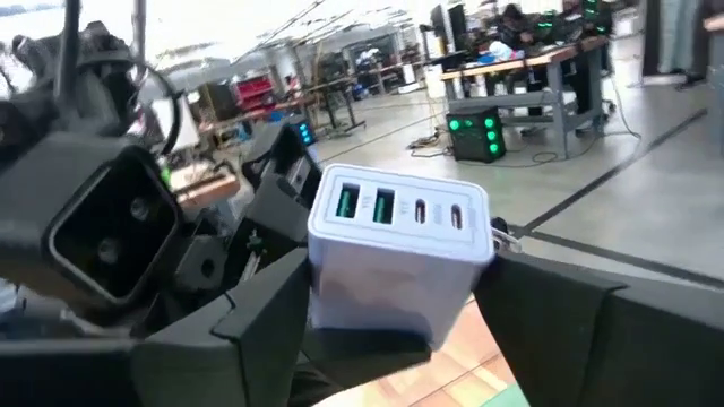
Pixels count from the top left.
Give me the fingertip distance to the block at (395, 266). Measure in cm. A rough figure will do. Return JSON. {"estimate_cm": 2}
